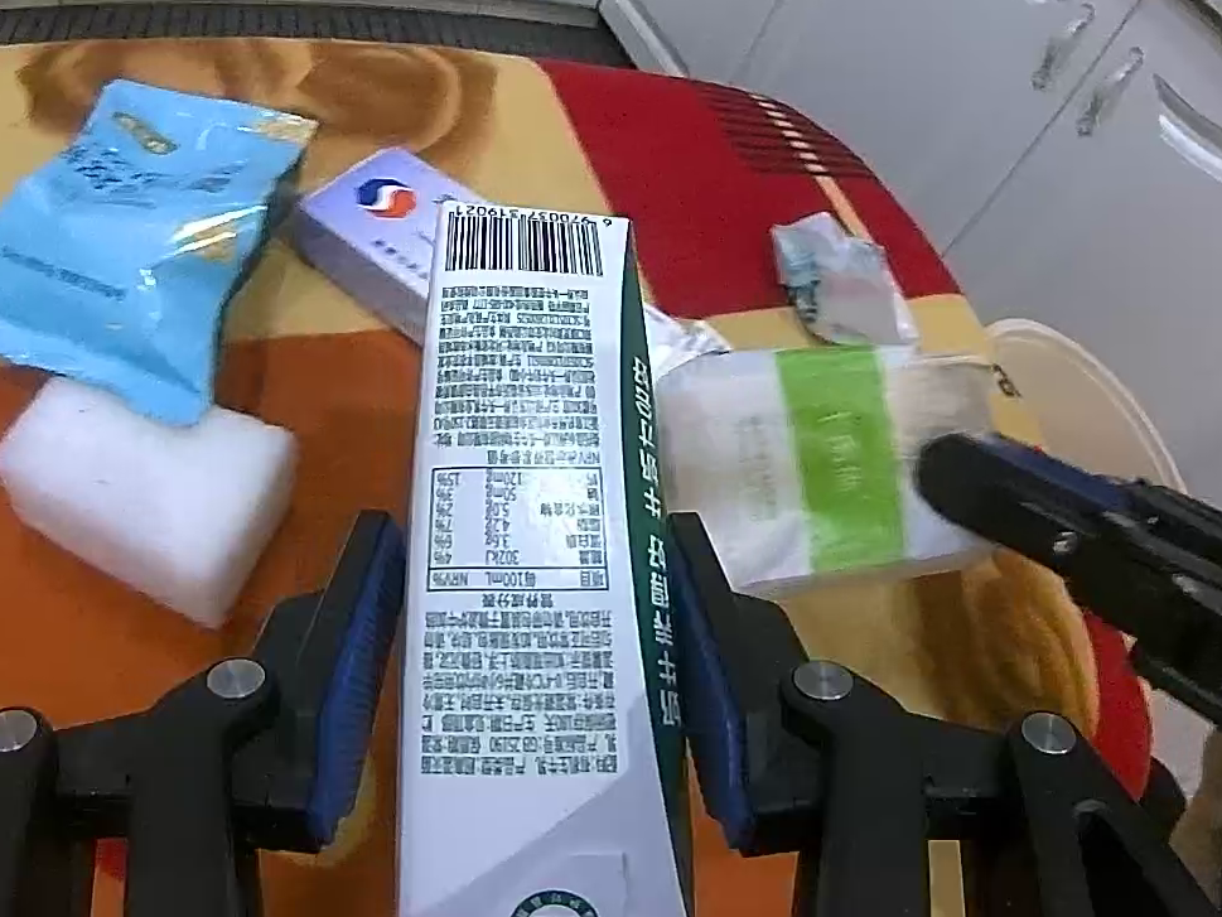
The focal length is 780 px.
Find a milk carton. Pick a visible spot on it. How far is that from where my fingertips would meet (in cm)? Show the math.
Where the fingertips would meet: pixel (525, 553), depth ≈ 13.1 cm
Milk carton: pixel (540, 595), depth ≈ 9.4 cm
Ahead = object depth - fingertip depth = 9.4 - 13.1 = -3.7 cm
Right of the fingertips ≈ 0.2 cm
Down from the fingertips ≈ -0.4 cm
Total distance = √(ahead² + right² + down²) = √((-3.7)² + 0.2² + (-0.4)²) = 3.7 cm
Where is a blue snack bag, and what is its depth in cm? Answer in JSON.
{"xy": [112, 259], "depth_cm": 15.2}
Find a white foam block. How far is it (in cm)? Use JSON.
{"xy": [144, 497], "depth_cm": 13.9}
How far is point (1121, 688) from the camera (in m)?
0.215
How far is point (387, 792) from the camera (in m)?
0.143
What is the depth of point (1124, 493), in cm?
15.5
